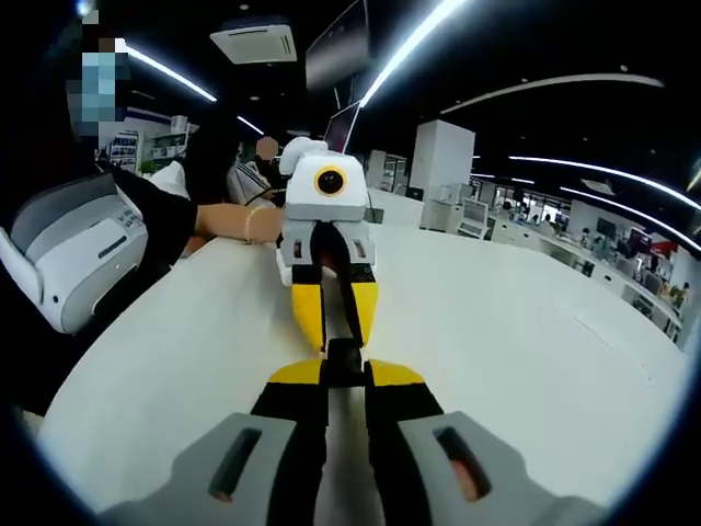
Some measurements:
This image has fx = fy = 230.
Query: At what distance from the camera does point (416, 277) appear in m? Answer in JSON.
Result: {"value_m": 0.306}
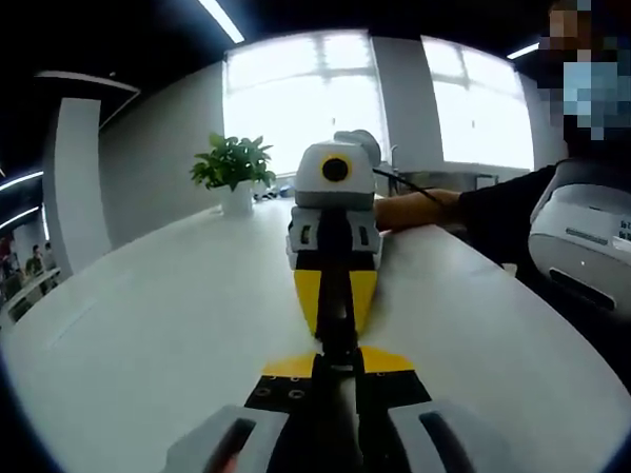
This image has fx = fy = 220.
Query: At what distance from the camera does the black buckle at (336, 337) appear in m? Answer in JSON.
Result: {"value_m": 0.125}
